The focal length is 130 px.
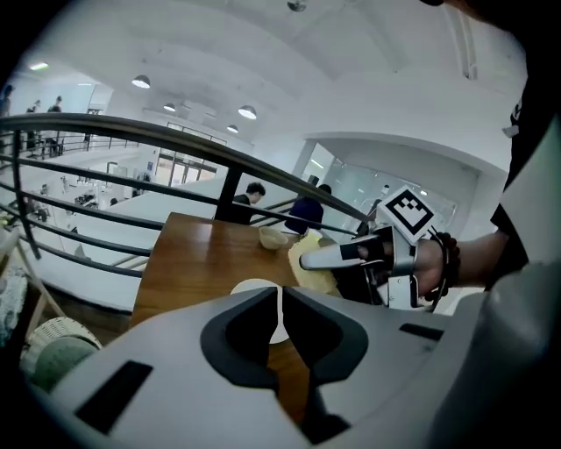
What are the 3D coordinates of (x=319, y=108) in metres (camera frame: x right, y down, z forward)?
(0.932, -2.685, 2.467)

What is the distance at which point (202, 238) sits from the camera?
37.4 cm

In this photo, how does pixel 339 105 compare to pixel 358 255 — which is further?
pixel 339 105

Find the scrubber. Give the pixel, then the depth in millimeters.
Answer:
(308, 262), 170 millimeters

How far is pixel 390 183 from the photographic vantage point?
2.82 m

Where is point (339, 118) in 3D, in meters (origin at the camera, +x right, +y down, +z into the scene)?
(1.163, -2.024, 2.059)

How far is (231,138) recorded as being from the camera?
15.109 feet

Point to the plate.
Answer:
(252, 286)

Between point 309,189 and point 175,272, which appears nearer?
point 175,272

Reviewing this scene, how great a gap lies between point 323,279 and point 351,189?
169.29 inches

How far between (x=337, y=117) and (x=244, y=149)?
142.37 inches

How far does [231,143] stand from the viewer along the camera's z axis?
4.62 meters

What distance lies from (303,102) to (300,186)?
12.532 feet

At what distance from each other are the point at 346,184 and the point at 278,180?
13.141ft

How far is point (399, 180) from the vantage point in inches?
104.04

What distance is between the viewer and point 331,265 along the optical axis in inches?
6.06

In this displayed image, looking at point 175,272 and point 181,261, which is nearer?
point 175,272

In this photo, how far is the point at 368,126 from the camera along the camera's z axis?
1.59 meters

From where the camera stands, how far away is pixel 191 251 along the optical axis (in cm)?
30.9
